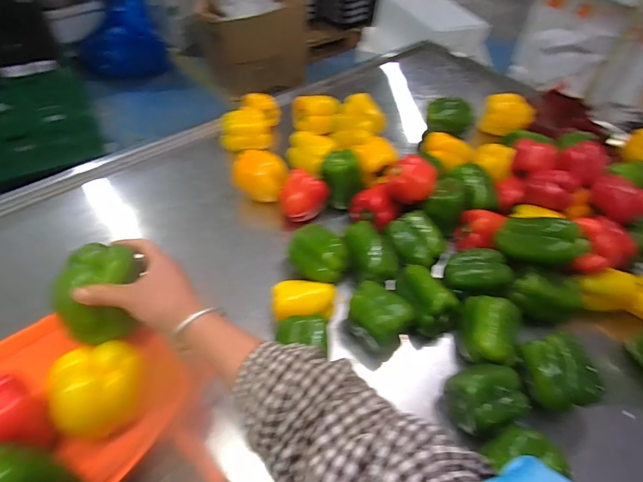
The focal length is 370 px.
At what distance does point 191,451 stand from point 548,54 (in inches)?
56.50

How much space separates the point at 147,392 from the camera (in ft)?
1.364

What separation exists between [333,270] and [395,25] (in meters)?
1.587

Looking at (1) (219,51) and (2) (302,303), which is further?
(1) (219,51)

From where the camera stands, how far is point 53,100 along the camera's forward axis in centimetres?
170.3

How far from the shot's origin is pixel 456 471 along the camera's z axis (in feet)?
0.768

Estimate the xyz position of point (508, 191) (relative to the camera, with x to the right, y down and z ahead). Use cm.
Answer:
(36.7, -9.7, 72.2)

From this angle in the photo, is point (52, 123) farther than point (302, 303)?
Yes

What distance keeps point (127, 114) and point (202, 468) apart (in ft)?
6.390

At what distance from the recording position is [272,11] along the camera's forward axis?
2.154m

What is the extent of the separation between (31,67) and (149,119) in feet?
1.794

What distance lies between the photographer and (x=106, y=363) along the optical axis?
365 millimetres

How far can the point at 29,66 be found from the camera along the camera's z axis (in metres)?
1.474

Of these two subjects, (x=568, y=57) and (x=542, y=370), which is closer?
(x=542, y=370)

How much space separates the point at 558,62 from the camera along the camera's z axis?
116.5cm

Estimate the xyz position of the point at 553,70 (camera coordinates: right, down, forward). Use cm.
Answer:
(74.8, -55.0, 118.5)

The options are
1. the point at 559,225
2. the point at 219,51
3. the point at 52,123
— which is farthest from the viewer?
the point at 219,51

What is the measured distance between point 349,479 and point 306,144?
2.172 feet

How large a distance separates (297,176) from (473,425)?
1.607 ft

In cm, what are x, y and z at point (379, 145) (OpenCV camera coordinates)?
(11.8, -19.4, 75.6)

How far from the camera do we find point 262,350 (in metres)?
0.342

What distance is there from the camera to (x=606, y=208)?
68.9 centimetres

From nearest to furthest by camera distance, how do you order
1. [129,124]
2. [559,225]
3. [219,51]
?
[559,225] < [129,124] < [219,51]
